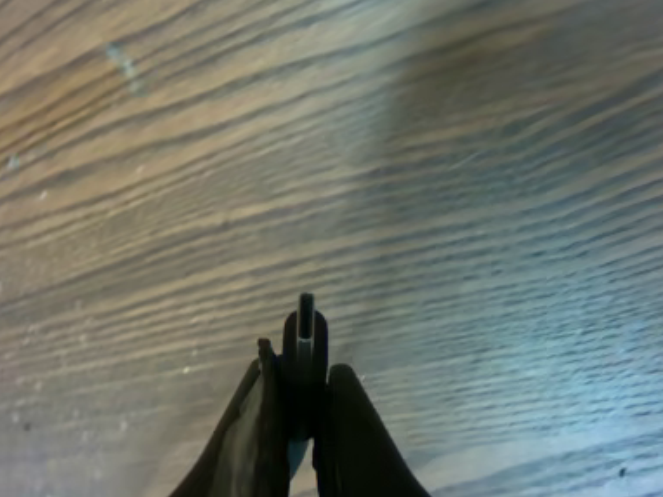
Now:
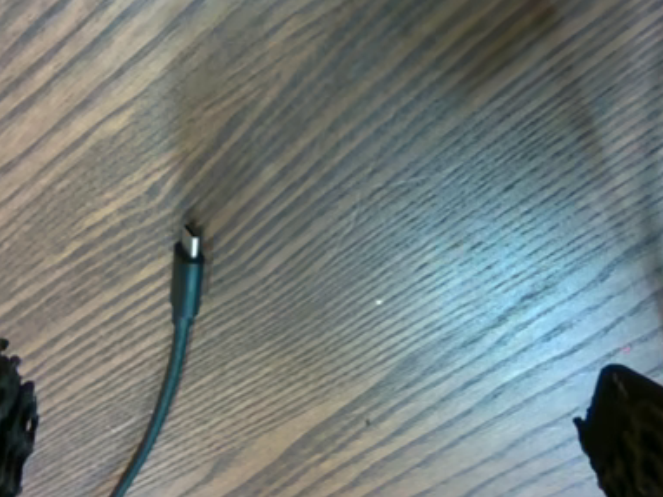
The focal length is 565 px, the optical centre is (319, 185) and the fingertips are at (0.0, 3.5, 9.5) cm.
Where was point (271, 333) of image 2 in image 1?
[563, 332]
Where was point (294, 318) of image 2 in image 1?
[602, 324]
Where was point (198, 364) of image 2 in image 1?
[454, 341]
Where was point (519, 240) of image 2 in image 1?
out of view
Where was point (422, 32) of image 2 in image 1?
out of view
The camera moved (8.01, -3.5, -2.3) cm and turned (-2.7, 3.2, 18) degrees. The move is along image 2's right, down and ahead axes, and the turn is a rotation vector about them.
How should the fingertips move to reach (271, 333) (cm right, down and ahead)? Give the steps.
Match in image 1: (563, 332)
Lens distortion: small
With the camera's turn undone = (563, 332) rotated by (2.7, -3.2, -18) degrees = (553, 226)
Parallax in x = 553 - 271 = 282 px
Pixels from centre = 553 - 319 = 234 px
Depth = (focal length * move right - pixels from centre * move ahead) / parallax = (565 * 8.01 - 234 * (-2.3)) / 282 = (4525.65 - (-538.2)) / 282 = 5063.85 / 282 = 18.0 cm
Right of the camera = (x - centre x) * depth / focal length = (271 - 319) * 18.0 / 565 = -1.5 cm
Down from the camera = (y - centre y) * depth / focal length = (333 - 185) * 18.0 / 565 = 4.7 cm
Offset = (right, down, depth) - fingertips = (-1.5, 4.7, 18.0) - (0.0, 3.5, 9.5) = (-1.5, 1.2, 8.5) cm
If I closed now, would that point be between the fingertips? no
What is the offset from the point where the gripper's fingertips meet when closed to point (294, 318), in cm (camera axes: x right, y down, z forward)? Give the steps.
Match in image 1: (602, 324)
Lens distortion: small
With the camera's turn undone = (602, 324) rotated by (2.7, -3.2, -18) degrees = (586, 207)
Parallax in x = 586 - 294 = 292 px
Pixels from centre = 586 - 319 = 267 px
Depth = (focal length * move right - pixels from centre * move ahead) / parallax = (565 * 8.01 - 267 * (-2.3)) / 292 = (4525.65 - (-614.1)) / 292 = 5139.75 / 292 = 17.6 cm
Right of the camera = (x - centre x) * depth / focal length = (294 - 319) * 17.6 / 565 = -0.8 cm
Down from the camera = (y - centre y) * depth / focal length = (318 - 185) * 17.6 / 565 = 4.1 cm
Offset = (right, down, depth) - fingertips = (-0.8, 4.1, 17.6) - (0.0, 3.5, 9.5) = (-0.8, 0.6, 8.1) cm
If I closed now, would that point be between the fingertips? no
